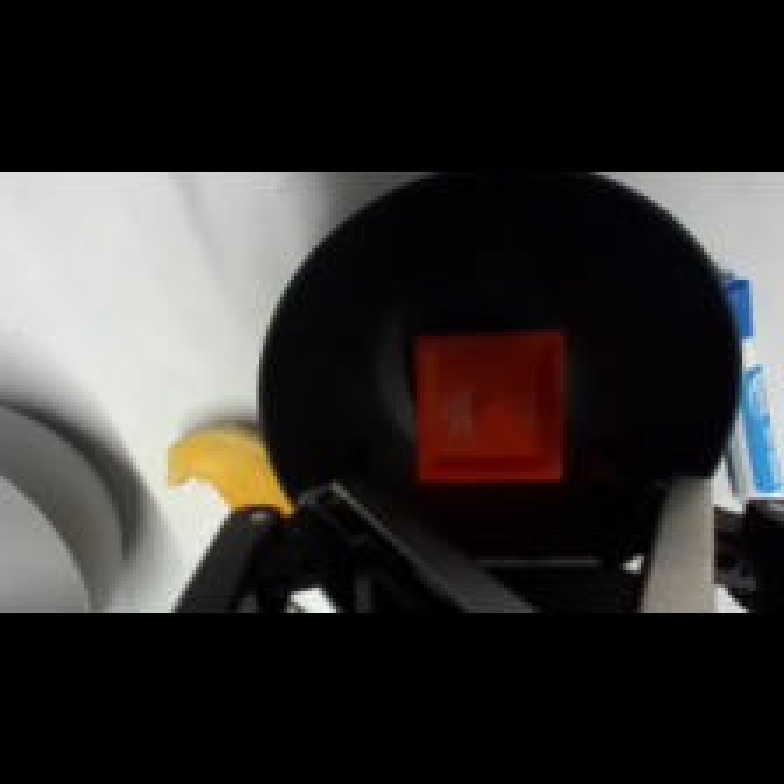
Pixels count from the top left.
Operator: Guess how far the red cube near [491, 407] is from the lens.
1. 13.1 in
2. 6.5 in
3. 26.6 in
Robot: 2
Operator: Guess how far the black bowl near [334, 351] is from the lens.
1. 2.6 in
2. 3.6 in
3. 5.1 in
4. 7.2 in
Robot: 4
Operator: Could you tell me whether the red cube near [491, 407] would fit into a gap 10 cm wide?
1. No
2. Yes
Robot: 2
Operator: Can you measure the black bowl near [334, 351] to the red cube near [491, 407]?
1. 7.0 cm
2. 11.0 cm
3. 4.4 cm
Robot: 1
